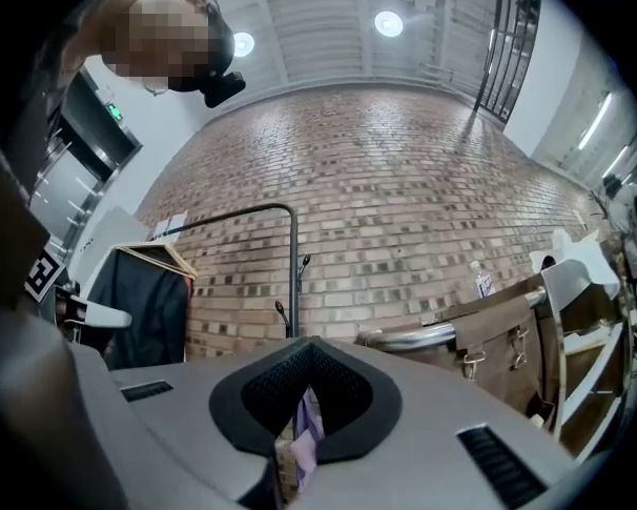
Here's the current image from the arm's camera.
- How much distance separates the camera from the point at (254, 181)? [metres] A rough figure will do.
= 1.07
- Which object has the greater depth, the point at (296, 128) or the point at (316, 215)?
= point at (296, 128)
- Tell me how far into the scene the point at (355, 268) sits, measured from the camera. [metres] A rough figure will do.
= 0.68
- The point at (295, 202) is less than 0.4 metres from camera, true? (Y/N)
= N.
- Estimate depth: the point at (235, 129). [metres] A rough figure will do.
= 1.82
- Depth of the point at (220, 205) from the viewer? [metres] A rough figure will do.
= 1.01
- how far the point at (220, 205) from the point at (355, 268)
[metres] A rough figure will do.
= 1.02
